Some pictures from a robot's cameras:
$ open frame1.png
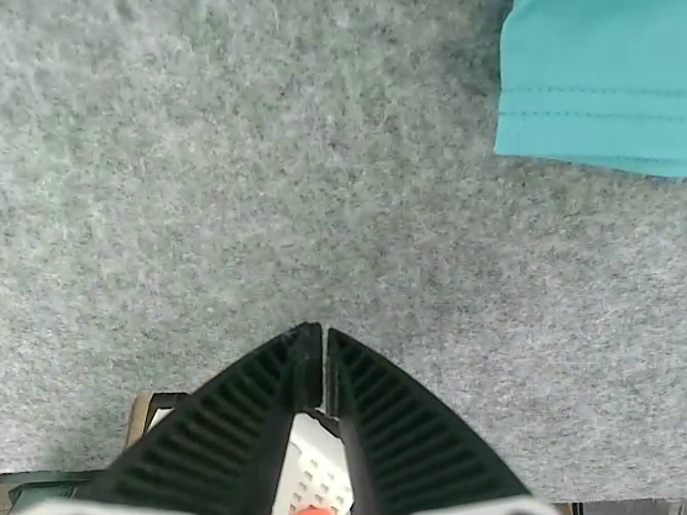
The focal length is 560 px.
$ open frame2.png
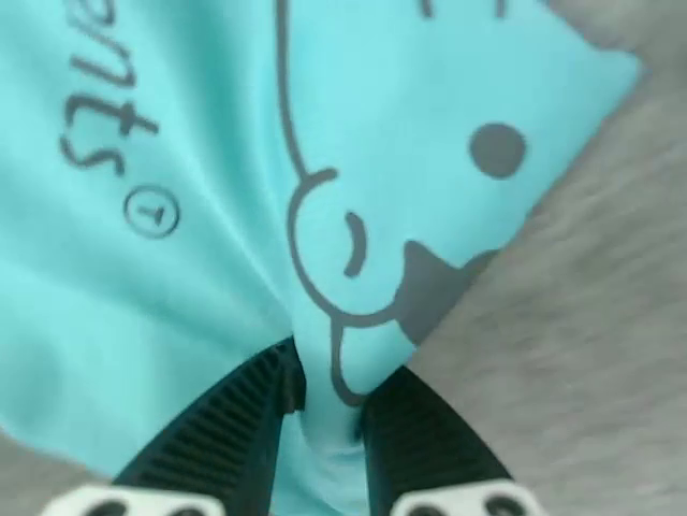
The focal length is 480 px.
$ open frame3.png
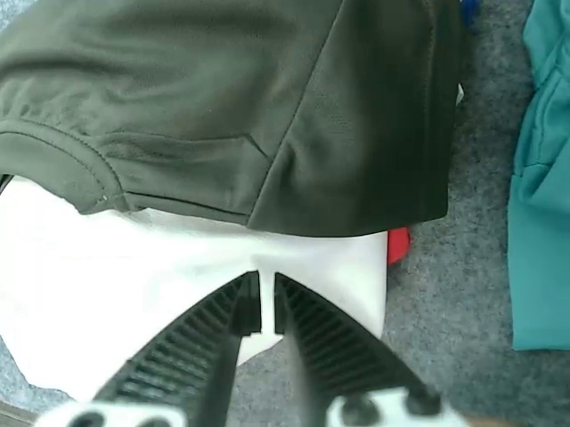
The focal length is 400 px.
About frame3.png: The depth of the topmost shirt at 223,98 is 0.164 m.
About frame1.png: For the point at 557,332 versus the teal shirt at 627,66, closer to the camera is the teal shirt at 627,66.
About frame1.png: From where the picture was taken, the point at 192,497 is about 0.083 m away.
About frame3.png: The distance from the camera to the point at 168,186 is 0.154 m.
